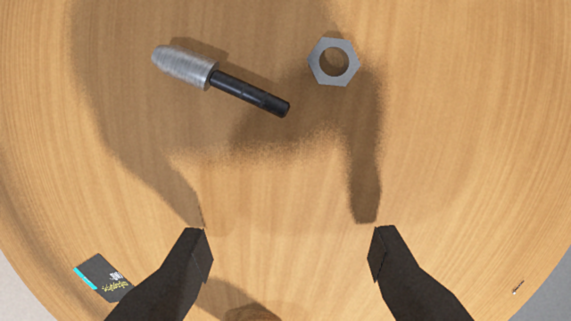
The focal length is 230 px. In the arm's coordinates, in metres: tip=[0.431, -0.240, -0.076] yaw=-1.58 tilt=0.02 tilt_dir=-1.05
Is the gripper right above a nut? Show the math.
Nut: pixel (347, 57)
Going straight down, the gripper lands at: (289, 228)
Gap right in the image ≈ 0.021 m
Gap up in the image ≈ 0.077 m
Image right, in the arm's axes = (cos(yaw), sin(yaw)) = (cos(-1.58), sin(-1.58)) = (-0.009, -1.000)
Image up, in the arm's axes = (-sin(yaw), cos(yaw)) = (1.000, -0.009)
Move = gap right · image right + gap up · image up = 0.021 · (-0.009, -1.000) + 0.077 · (1.000, -0.009) = (0.077, -0.022) m
New position = tip + move = (0.431, -0.240) + (0.077, -0.022) = (0.508, -0.262) m
Distance to move = √(0.077² + (-0.022)²) = 0.080 m
Lined up (within 0.02 m)? 0.080 ≥ 0.02, so no
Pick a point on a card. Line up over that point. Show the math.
Card: pixel (103, 278)
Going straight down, the gripper lands at: (289, 228)
Gap right in the image ≈ -0.166 m
Gap up in the image ≈ -0.075 m
Image right, in the arm's axes = (cos(yaw), sin(yaw)) = (cos(-1.58), sin(-1.58)) = (-0.009, -1.000)
Image up, in the arm's axes = (-sin(yaw), cos(yaw)) = (1.000, -0.009)
Move = gap right · image right + gap up · image up = -0.166 · (-0.009, -1.000) + (-0.075) · (1.000, -0.009) = (-0.074, 0.167) m
New position = tip + move = (0.431, -0.240) + (-0.074, 0.167) = (0.357, -0.073) m
Distance to move = √((-0.074)² + 0.167²) = 0.183 m
Already lined up (within 0.02 m)? 0.183 ≥ 0.02, so no
